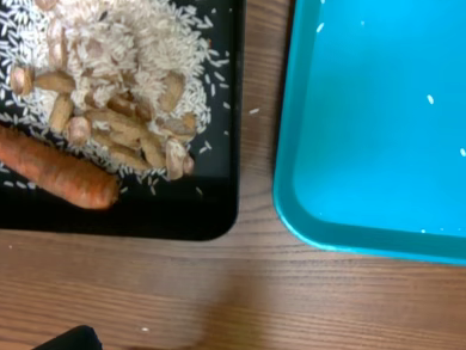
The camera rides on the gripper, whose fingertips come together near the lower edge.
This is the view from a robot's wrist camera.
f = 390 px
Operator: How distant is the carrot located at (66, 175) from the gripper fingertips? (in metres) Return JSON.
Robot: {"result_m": 0.204}
